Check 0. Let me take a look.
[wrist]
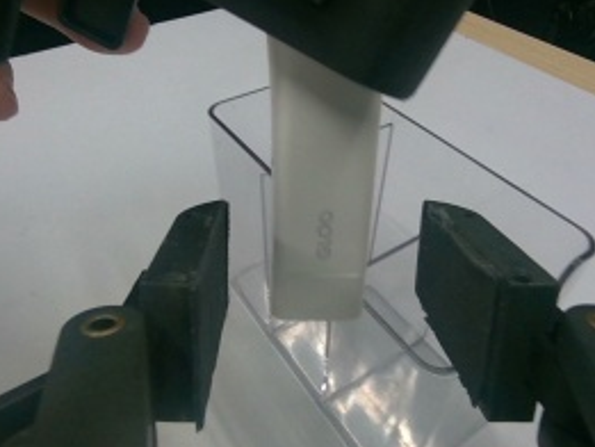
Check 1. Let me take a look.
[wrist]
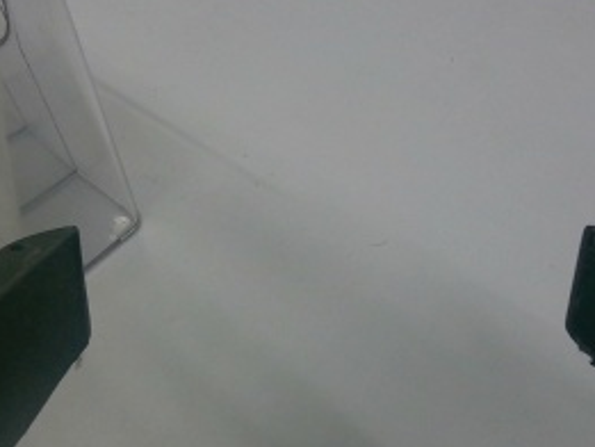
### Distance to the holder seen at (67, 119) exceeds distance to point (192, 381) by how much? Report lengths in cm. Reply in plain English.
Around 7.1 centimetres deeper.

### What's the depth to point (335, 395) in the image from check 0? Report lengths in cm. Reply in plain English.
20.9 centimetres or so.

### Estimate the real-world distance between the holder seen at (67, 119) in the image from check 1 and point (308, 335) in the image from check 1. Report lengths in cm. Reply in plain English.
My estimate is 15.0 centimetres.

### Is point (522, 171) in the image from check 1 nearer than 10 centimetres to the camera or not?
no

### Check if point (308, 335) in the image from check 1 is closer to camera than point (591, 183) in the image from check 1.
yes

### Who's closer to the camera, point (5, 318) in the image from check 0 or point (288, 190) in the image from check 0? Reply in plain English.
Point (288, 190) in the image from check 0, I think.

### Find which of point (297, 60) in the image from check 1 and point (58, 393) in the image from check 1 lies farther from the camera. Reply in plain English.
Point (297, 60) in the image from check 1 sits farther back.

